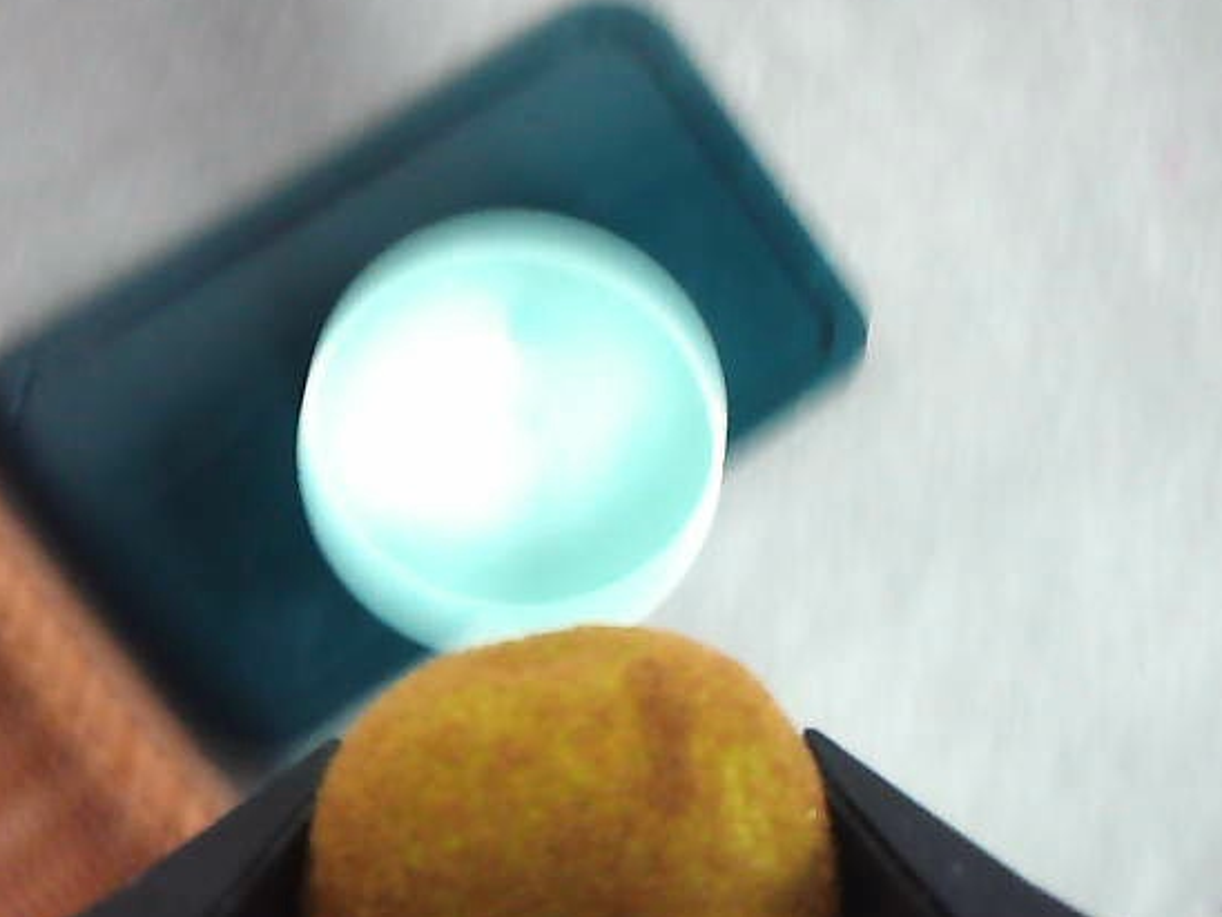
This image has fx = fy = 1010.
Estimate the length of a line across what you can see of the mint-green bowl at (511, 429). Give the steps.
Physical size ≈ 12.8 cm
Edge pixels: (298, 455), (723, 392)
Apparent size = √((723 − 298)² + (455 − 392)²) = 430 px
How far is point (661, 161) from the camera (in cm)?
35.5
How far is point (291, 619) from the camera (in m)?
0.33
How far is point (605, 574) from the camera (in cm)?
32.4
